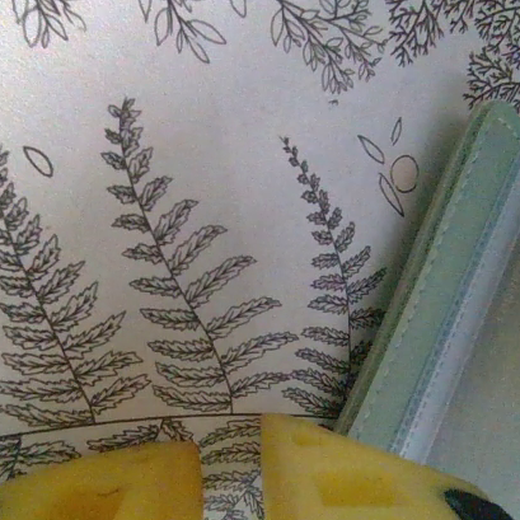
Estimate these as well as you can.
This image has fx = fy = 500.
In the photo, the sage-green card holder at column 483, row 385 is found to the right of the gripper.
